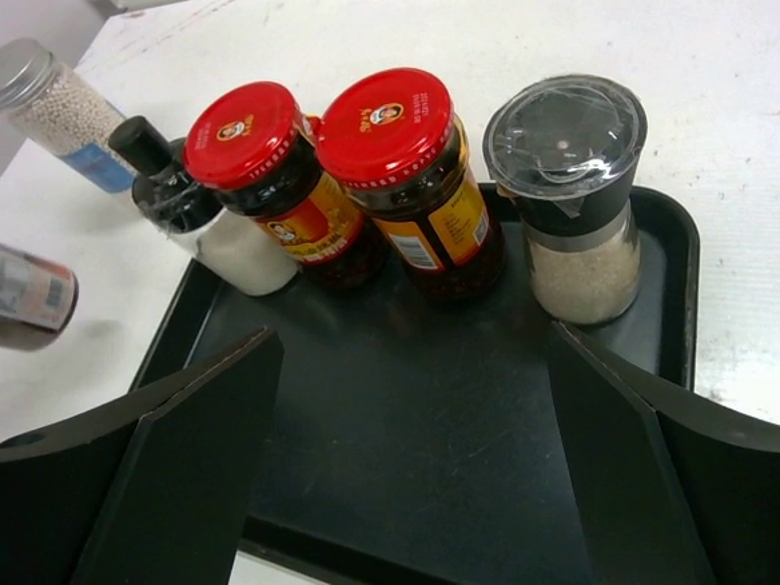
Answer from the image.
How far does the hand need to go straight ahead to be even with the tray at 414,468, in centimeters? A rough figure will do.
2 cm in the pointing direction.
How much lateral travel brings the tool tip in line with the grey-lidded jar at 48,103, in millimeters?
Probably 263 mm to the left.
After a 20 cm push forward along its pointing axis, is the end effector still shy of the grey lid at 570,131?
No.
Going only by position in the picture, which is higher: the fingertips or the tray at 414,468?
The fingertips are higher in the picture.
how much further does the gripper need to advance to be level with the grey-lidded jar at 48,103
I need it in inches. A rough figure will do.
Roughly 10 in.
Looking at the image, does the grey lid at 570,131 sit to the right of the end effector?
Yes.
